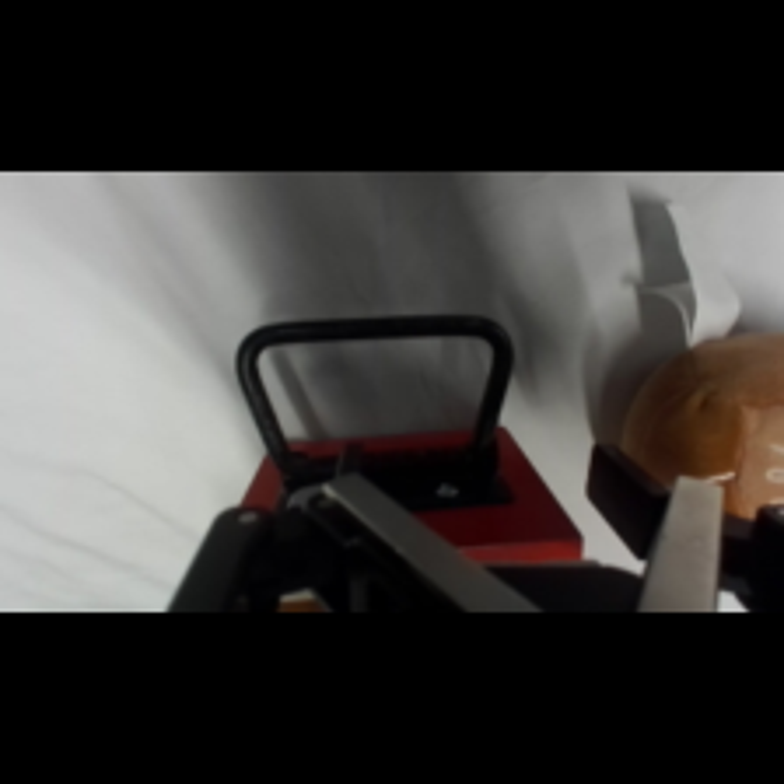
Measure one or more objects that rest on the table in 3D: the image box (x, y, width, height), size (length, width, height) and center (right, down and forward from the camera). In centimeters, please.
white paper piece: [640, 203, 102, 143], [5.3, 3.1, 2.8], [13.0, -4.9, 17.9] cm

